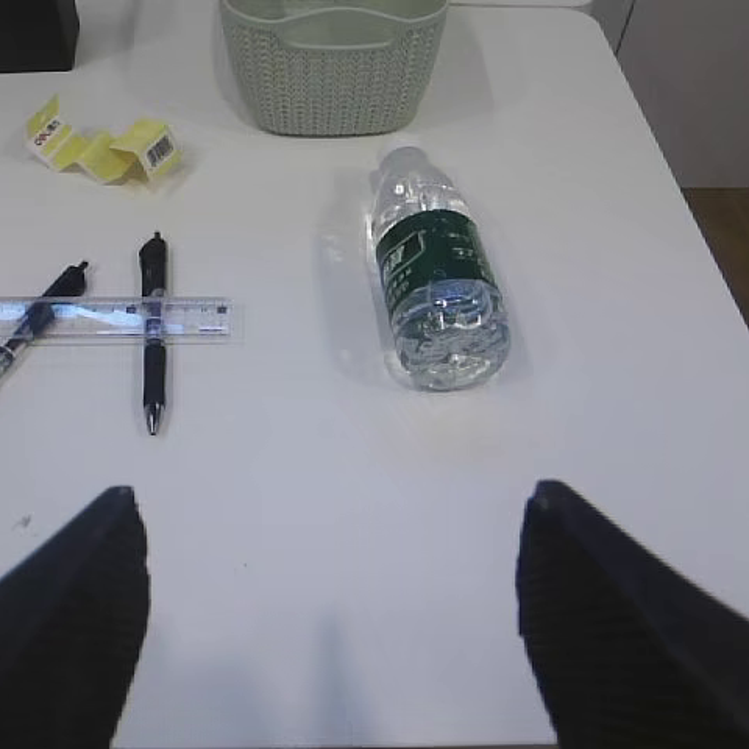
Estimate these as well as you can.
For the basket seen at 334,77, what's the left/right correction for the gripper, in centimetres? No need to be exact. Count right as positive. 1
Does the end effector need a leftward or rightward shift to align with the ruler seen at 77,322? left
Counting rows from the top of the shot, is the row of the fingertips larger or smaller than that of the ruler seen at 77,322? Larger.
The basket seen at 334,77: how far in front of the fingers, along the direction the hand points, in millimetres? 433
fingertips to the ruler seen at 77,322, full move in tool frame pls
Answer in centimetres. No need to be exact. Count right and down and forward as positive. -14, 9, 30
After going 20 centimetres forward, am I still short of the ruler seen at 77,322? Yes.
